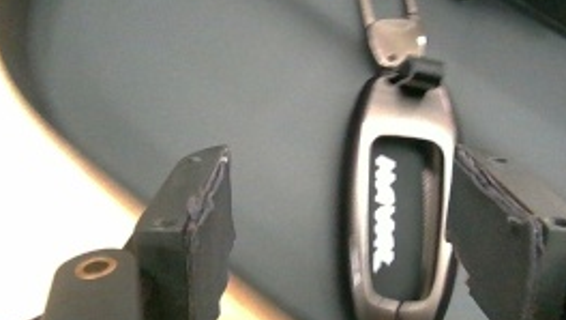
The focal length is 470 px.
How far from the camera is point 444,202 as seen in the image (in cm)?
15.0

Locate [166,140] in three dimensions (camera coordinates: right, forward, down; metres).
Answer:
(-0.043, 0.175, -0.007)

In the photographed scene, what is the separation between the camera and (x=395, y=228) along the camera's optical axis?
0.152 meters

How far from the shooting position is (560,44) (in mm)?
180

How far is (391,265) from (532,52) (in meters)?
0.104

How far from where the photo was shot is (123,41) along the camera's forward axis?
0.610ft

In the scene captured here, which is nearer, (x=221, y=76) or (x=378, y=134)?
(x=378, y=134)

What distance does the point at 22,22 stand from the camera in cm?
18.2

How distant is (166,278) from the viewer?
7.1cm

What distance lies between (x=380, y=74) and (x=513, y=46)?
2.39 inches

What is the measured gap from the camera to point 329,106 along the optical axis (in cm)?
17.7

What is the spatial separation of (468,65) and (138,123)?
12.9 centimetres

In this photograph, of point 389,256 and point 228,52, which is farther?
point 228,52

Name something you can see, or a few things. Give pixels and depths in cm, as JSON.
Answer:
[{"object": "dark metal key fob", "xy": [399, 220], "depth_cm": 15.3}, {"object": "black oval tray", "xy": [170, 35], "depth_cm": 18.6}]

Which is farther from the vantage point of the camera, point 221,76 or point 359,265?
point 221,76

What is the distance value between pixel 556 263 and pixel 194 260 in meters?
0.054

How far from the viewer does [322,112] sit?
17.6 centimetres

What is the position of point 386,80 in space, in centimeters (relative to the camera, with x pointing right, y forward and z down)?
(3.7, 16.2, -2.8)
